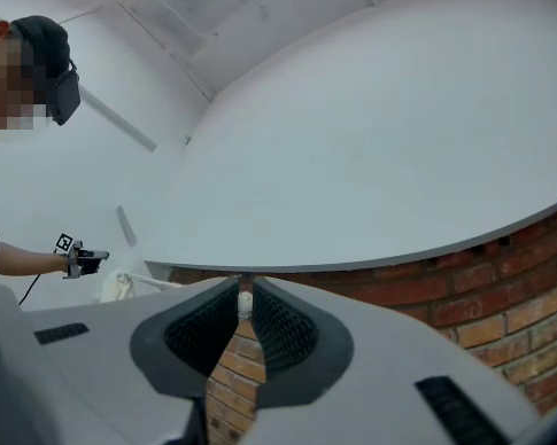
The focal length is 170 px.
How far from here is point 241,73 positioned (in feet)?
4.217

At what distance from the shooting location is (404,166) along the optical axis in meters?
0.316

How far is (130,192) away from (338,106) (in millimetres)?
1039

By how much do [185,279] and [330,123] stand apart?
2.911 ft

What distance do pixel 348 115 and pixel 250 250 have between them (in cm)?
47.5

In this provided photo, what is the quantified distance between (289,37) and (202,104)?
3.371 ft

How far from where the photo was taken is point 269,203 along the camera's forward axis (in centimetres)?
47.5

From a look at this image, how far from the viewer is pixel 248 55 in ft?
3.701

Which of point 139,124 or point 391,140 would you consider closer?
point 391,140

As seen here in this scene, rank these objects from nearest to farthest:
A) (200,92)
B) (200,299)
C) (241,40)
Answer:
1. (200,299)
2. (241,40)
3. (200,92)

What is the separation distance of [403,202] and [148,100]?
61.53 inches

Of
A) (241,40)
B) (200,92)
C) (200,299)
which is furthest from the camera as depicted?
(200,92)

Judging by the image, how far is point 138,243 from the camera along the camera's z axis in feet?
2.385

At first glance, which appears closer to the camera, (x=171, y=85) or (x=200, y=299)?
(x=200, y=299)

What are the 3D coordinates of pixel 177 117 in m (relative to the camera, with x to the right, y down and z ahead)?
(-0.804, -0.842, 1.089)

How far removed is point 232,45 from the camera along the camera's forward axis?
1029mm

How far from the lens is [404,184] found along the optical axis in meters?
0.308

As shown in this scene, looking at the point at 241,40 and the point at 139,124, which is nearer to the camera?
the point at 139,124

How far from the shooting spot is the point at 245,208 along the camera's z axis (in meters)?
0.515

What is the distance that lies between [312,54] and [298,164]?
2.828 feet

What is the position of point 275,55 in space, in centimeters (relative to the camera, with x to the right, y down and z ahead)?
(2.9, -141.4, 108.8)

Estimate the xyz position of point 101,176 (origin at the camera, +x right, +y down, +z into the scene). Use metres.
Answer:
(-1.004, -0.232, 0.661)

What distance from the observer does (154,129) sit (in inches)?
35.92
